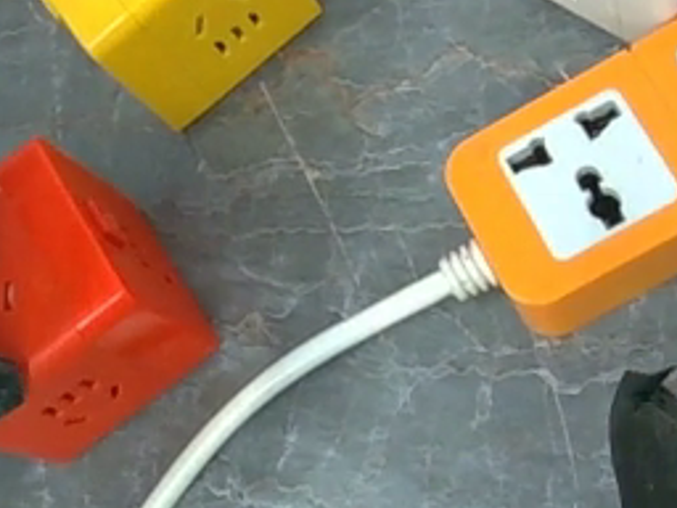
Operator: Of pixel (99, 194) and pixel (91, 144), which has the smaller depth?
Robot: Closer: pixel (99, 194)
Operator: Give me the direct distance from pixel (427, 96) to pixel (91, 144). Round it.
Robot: It's about 4 inches.
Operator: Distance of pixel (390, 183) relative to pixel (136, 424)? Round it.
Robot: Approximately 4 inches.
